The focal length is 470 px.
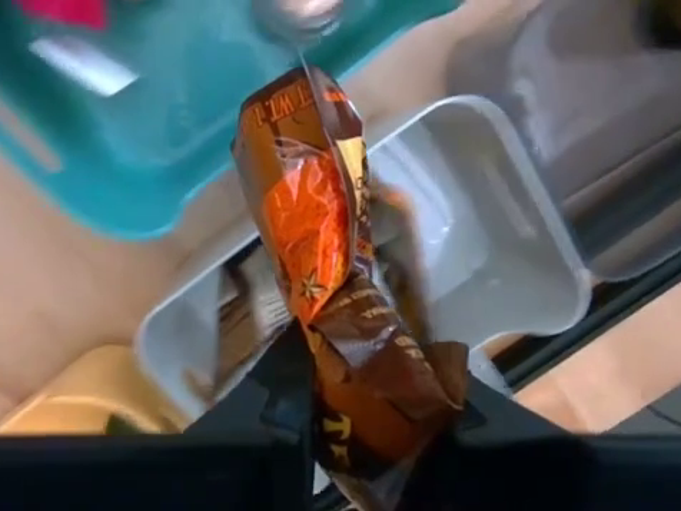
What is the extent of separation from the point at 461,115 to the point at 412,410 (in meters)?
0.17

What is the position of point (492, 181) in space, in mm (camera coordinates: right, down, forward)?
(79, -39, 252)

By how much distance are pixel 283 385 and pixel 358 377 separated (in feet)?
0.04

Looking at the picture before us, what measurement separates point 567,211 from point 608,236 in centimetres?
3.3

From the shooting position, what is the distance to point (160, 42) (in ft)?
0.76

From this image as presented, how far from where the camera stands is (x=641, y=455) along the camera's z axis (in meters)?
0.04

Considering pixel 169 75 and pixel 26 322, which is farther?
pixel 26 322

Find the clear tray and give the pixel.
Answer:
(491, 213)

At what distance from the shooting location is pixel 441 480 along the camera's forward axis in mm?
67

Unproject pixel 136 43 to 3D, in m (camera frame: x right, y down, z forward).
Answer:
(-0.105, -0.109, 0.230)

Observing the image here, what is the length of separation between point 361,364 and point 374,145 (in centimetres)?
13.7

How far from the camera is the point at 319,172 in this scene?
87 millimetres

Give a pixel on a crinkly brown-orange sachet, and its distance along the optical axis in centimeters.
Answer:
(332, 271), 8.5 centimeters

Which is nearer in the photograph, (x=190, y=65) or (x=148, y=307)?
(x=190, y=65)

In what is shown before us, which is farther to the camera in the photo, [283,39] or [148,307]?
[148,307]

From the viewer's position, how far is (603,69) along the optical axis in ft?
0.95

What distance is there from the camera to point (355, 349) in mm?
78

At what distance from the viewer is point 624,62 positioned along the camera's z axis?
29.0 centimetres

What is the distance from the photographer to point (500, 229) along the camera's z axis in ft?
0.93
